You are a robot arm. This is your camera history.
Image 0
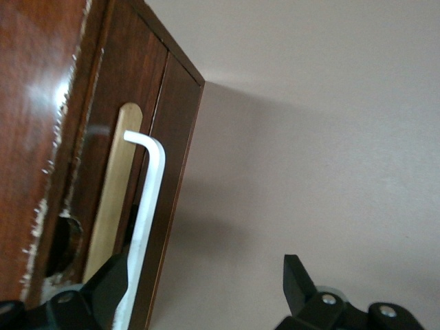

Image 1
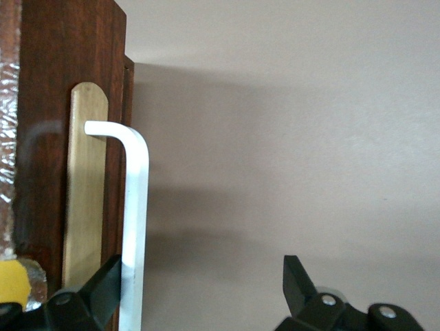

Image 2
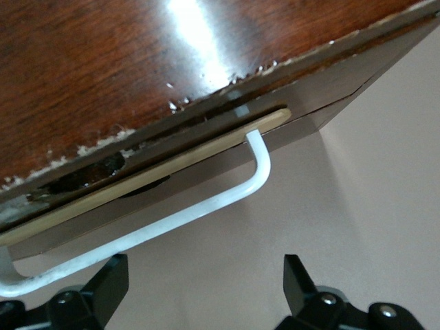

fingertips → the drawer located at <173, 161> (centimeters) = 7
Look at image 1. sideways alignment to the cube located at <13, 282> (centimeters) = 9 to the left
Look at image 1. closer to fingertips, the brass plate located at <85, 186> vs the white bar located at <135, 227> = white bar
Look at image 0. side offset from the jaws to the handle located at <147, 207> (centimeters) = 4 to the left
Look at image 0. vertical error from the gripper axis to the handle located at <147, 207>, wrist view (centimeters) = 3 up
